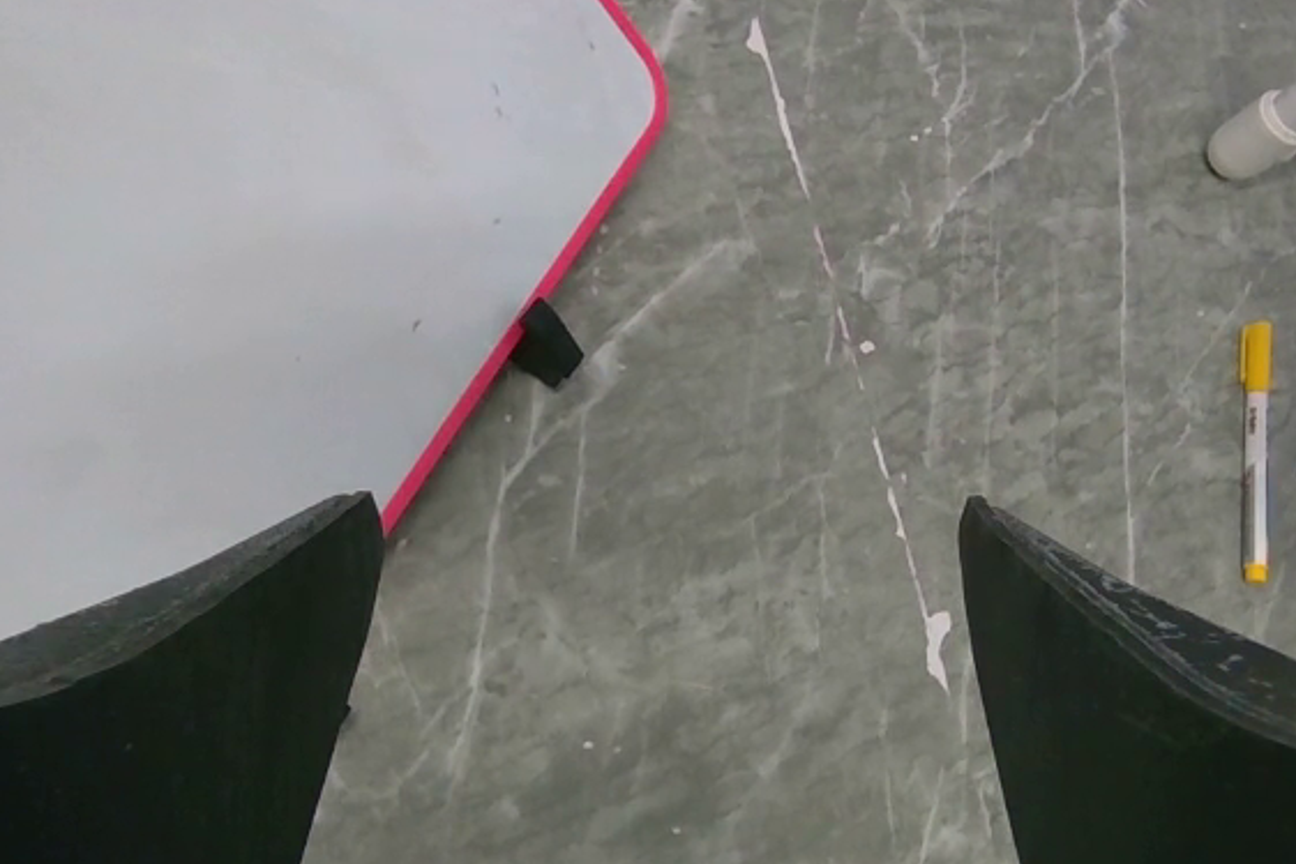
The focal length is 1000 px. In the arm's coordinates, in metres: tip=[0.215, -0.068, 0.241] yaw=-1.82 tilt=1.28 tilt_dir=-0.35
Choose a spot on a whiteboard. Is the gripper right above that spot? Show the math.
Whiteboard: at (197, 111)
Going straight down, the gripper lands at: (485, 677)
Offset right in the picture ≈ -0.110 m
Offset up in the picture ≈ 0.148 m
Picture right, in the arm's axes = (cos(yaw), sin(yaw)) = (cos(-1.82), sin(-1.82)) = (-0.247, -0.969)
Picture up, in the arm's axes = (-sin(yaw), cos(yaw)) = (0.969, -0.247)
Move = offset right * picture right + offset up * picture up = -0.110 * (-0.247, -0.969) + 0.148 * (0.969, -0.247) = (0.171, 0.070) m
Goal = tip + move = (0.215, -0.068) + (0.171, 0.070) = (0.386, 0.002) m
Length of the move = sqrt(0.171^2 + 0.070^2) = 0.185 m
Lined up (within 0.02 m)? 0.185 >= 0.02, so no
